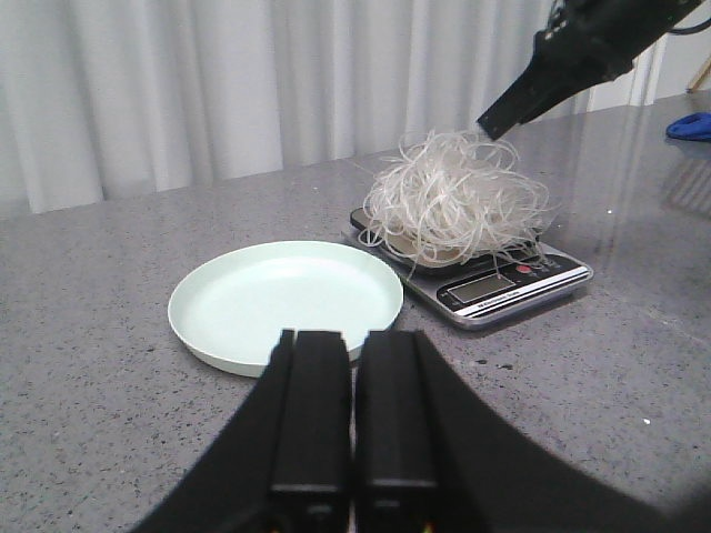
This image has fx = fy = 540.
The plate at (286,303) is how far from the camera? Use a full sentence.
The distance between the lens and the plate at (286,303) is 45.1 centimeters.
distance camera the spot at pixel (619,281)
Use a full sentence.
Along the camera's viewing axis, the spot at pixel (619,281) is 48.6 centimeters out.
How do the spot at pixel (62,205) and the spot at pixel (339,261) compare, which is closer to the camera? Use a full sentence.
Between the spot at pixel (62,205) and the spot at pixel (339,261), the one closer to the camera is the spot at pixel (339,261).
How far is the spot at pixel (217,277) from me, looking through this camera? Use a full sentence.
Seen from the camera, the spot at pixel (217,277) lies at a depth of 47.9 centimeters.
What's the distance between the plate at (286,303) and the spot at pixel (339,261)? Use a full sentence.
As the crow flies, the plate at (286,303) to the spot at pixel (339,261) is 7.2 centimeters.
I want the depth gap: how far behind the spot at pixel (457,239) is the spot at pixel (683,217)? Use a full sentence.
Relative to the camera, the spot at pixel (683,217) is deeper than the spot at pixel (457,239) by 18.3 centimeters.
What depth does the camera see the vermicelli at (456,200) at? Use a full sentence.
The distance between the lens and the vermicelli at (456,200) is 43.0 centimeters.
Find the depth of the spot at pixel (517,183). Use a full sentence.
The distance between the lens and the spot at pixel (517,183) is 46.0 centimeters.
